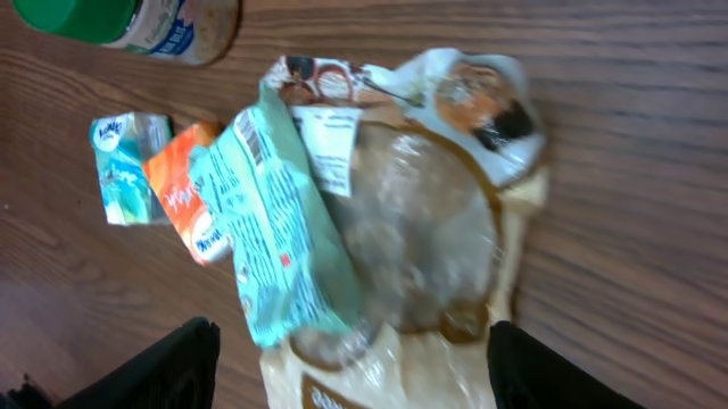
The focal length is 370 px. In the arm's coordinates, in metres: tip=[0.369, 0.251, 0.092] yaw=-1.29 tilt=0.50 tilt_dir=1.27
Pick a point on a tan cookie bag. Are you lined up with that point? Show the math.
Tan cookie bag: pixel (456, 227)
Where the gripper would land: (428, 261)
Error right in the picture ≈ 0.011 m
Error up in the picture ≈ 0.016 m
Picture right, in the arm's axes = (cos(yaw), sin(yaw)) = (cos(-1.29), sin(-1.29)) = (0.277, -0.961)
Picture up, in the arm's axes = (-sin(yaw), cos(yaw)) = (0.961, 0.277)
Move = error right × picture right + error up × picture up = 0.011 × (0.277, -0.961) + 0.016 × (0.961, 0.277) = (0.018, -0.006) m
New position = tip + move = (0.369, 0.251) + (0.018, -0.006) = (0.387, 0.245) m
Distance to move = √(0.018² + (-0.006)²) = 0.019 m
Lined up (within 0.02 m)? 0.019 < 0.02, so yes
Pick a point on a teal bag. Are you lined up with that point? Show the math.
Teal bag: pixel (273, 227)
Where the gripper would land: (428, 261)
Error right in the picture ≈ -0.068 m
Error up in the picture ≈ 0.011 m
Picture right, in the arm's axes = (cos(yaw), sin(yaw)) = (cos(-1.29), sin(-1.29)) = (0.277, -0.961)
Picture up, in the arm's axes = (-sin(yaw), cos(yaw)) = (0.961, 0.277)
Move = error right × picture right + error up × picture up = -0.068 × (0.277, -0.961) + 0.011 × (0.961, 0.277) = (-0.008, 0.068) m
New position = tip + move = (0.369, 0.251) + (-0.008, 0.068) = (0.361, 0.319) m
Distance to move = √((-0.008)² + 0.068²) = 0.068 m
Lined up (within 0.02 m)? 0.068 ≥ 0.02, so no
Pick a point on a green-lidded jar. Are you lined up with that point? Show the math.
Green-lidded jar: pixel (125, 23)
Where the gripper would land: (428, 261)
Error right in the picture ≈ -0.137 m
Error up in the picture ≈ 0.103 m
Picture right, in the arm's axes = (cos(yaw), sin(yaw)) = (cos(-1.29), sin(-1.29)) = (0.277, -0.961)
Picture up, in the arm's axes = (-sin(yaw), cos(yaw)) = (0.961, 0.277)
Move = error right × picture right + error up × picture up = -0.137 × (0.277, -0.961) + 0.103 × (0.961, 0.277) = (0.061, 0.160) m
New position = tip + move = (0.369, 0.251) + (0.061, 0.160) = (0.430, 0.411) m
Distance to move = √(0.061² + 0.160²) = 0.171 m
Lined up (within 0.02 m)? 0.171 ≥ 0.02, so no
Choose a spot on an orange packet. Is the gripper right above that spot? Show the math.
Orange packet: pixel (187, 199)
Where the gripper would land: (428, 261)
Error right in the picture ≈ -0.147 m
Error up in the picture ≈ 0.015 m
Picture right, in the arm's axes = (cos(yaw), sin(yaw)) = (cos(-1.29), sin(-1.29)) = (0.277, -0.961)
Picture up, in the arm's axes = (-sin(yaw), cos(yaw)) = (0.961, 0.277)
Move = error right × picture right + error up × picture up = -0.147 × (0.277, -0.961) + 0.015 × (0.961, 0.277) = (-0.026, 0.145) m
New position = tip + move = (0.369, 0.251) + (-0.026, 0.145) = (0.343, 0.396) m
Distance to move = √((-0.026)² + 0.145²) = 0.147 m
Lined up (within 0.02 m)? 0.147 ≥ 0.02, so no
